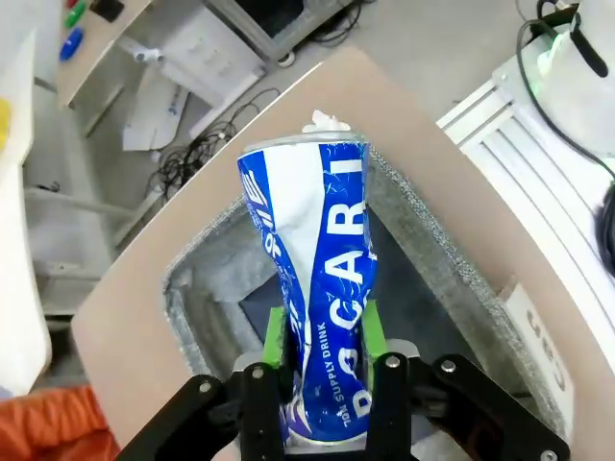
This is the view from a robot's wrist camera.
1. I'd like the distance from the camera to the surface at 46,51.
approx. 184 centimeters
2. I want to know how far the surface at 172,70 is from the camera.
approx. 123 centimeters
3. how much further is the surface at 82,133 than the surface at 541,44 from the cam
approx. 173 centimeters
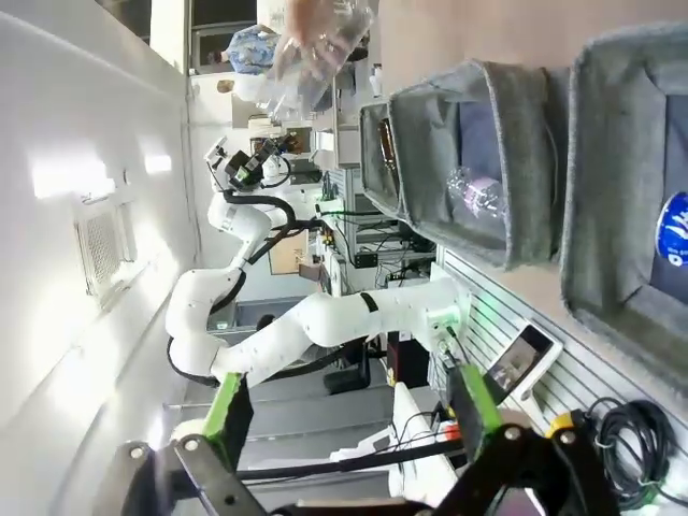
4. I'd like the distance from the camera to the surface at 137,253.
approx. 329 centimeters
5. I want to know how far the surface at 133,321 is from the camera.
approx. 310 centimeters
6. how much further is the surface at 354,309 than the surface at 466,495 from the cam
approx. 79 centimeters
